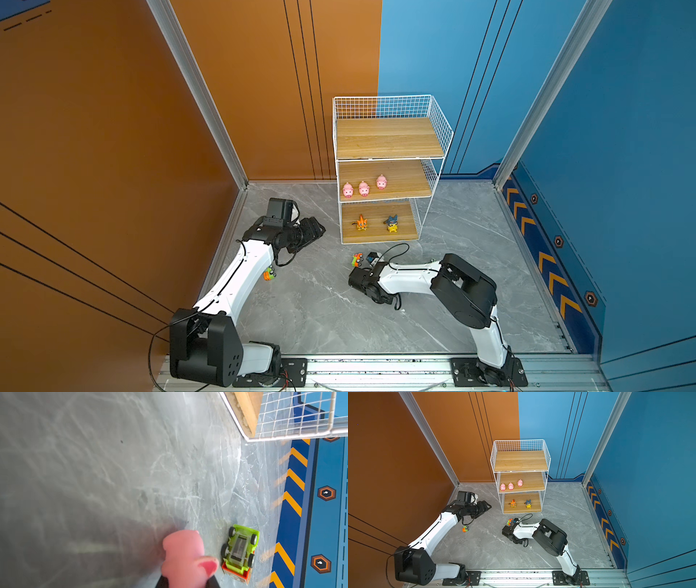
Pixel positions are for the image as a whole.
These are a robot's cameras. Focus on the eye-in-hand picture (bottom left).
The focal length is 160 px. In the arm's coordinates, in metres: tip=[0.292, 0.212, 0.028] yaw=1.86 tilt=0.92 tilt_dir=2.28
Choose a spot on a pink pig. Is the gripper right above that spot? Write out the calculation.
Pink pig: at (183, 560)
Where the gripper would land: (161, 564)
Error right in the picture: about -0.006 m (measured in the arm's xy plane; from this camera angle, the point appears right of the landing spot)
Error up in the picture: about 0.014 m
Picture right, in the arm's axes = (cos(yaw), sin(yaw)) = (cos(1.86), sin(1.86)) = (-0.285, 0.958)
Picture up, in the arm's axes = (-sin(yaw), cos(yaw)) = (-0.958, -0.285)
Move = error right * picture right + error up * picture up = -0.006 * (-0.285, 0.958) + 0.014 * (-0.958, -0.285) = (-0.012, -0.010) m
New position = tip + move = (0.292, 0.212) + (-0.012, -0.010) = (0.280, 0.202) m
Length of the move = sqrt((-0.012)^2 + (-0.010)^2) = 0.016 m
Lined up (within 0.02 m)? 0.016 < 0.02, so yes
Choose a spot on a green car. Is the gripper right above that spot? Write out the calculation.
Green car: at (240, 549)
Where the gripper would land: (161, 564)
Error right in the picture: about 0.095 m
Error up in the picture: about -0.024 m (measured in the arm's xy plane; from this camera angle, the point appears above the landing spot)
Picture right, in the arm's axes = (cos(yaw), sin(yaw)) = (cos(1.86), sin(1.86)) = (-0.285, 0.958)
Picture up, in the arm's axes = (-sin(yaw), cos(yaw)) = (-0.958, -0.285)
Move = error right * picture right + error up * picture up = 0.095 * (-0.285, 0.958) + (-0.024) * (-0.958, -0.285) = (-0.004, 0.098) m
New position = tip + move = (0.292, 0.212) + (-0.004, 0.098) = (0.288, 0.310) m
Length of the move = sqrt((-0.004)^2 + 0.098^2) = 0.098 m
Lined up (within 0.02 m)? 0.098 >= 0.02, so no
